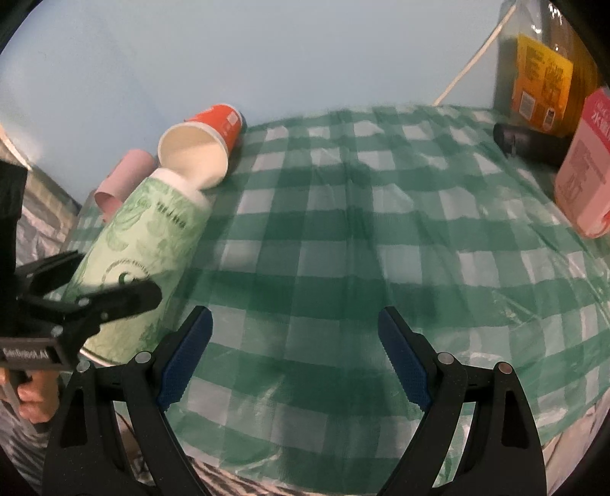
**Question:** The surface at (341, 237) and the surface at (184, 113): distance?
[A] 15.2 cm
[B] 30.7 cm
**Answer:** [B] 30.7 cm

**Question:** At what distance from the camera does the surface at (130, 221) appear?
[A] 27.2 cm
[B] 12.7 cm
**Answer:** [B] 12.7 cm

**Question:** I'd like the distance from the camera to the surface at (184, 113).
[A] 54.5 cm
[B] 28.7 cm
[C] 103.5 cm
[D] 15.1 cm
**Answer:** [B] 28.7 cm

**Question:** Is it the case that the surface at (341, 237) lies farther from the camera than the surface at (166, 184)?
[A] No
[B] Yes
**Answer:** [B] Yes

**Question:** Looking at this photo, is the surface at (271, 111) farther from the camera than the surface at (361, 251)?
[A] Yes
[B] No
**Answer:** [A] Yes

